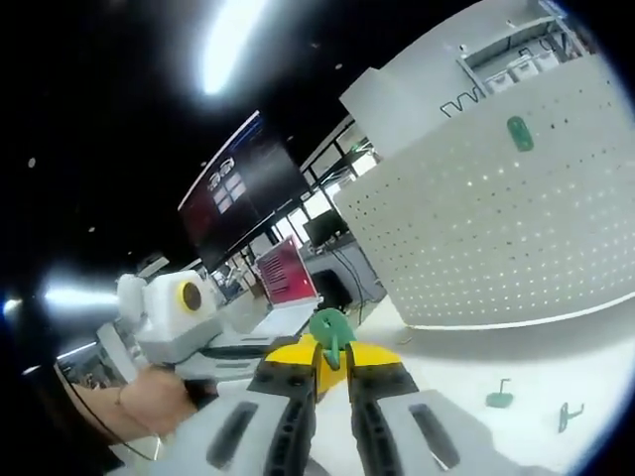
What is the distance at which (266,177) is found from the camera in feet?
2.03

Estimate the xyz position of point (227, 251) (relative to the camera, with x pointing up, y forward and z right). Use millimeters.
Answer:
(-30, 754, -400)

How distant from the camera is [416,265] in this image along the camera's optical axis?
37.4 cm

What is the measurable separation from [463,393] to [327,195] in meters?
4.91

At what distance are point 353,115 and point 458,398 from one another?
3216mm

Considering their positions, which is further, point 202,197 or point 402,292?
point 202,197

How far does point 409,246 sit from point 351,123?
12.810 feet

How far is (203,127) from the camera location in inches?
74.13

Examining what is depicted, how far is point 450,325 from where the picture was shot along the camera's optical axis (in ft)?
1.23

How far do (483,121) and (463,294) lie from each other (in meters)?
0.29

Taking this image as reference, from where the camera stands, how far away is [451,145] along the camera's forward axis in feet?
0.74

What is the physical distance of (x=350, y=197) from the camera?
0.41 metres

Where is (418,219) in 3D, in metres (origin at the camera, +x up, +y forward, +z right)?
(0.040, 0.325, 0.146)

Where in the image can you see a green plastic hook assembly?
(329, 334)

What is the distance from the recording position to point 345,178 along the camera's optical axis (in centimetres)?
434.6

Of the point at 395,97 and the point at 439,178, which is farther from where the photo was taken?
the point at 395,97

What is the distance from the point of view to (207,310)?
5.78 inches

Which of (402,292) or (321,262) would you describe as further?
(321,262)
